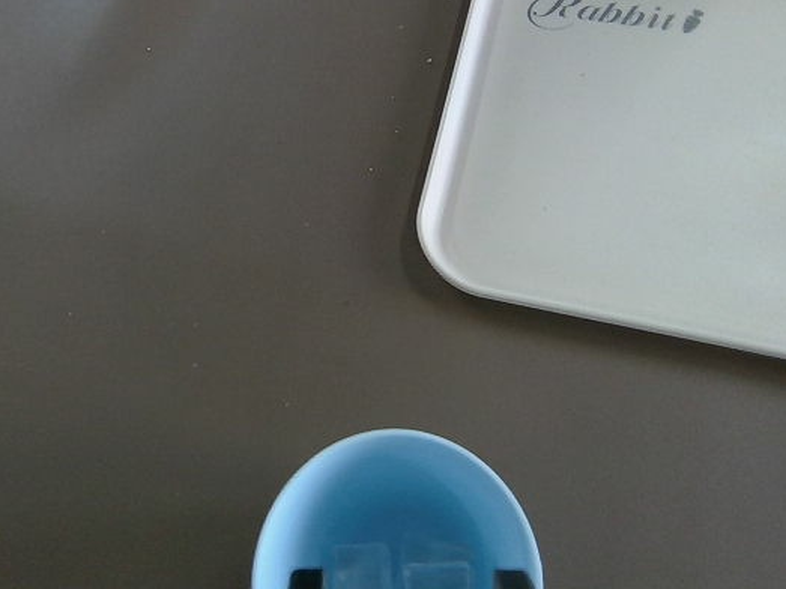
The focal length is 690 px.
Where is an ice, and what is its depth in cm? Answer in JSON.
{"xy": [362, 565], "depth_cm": 25.3}
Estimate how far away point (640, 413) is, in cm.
27.4
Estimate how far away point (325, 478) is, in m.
0.20
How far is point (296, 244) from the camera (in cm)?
32.2
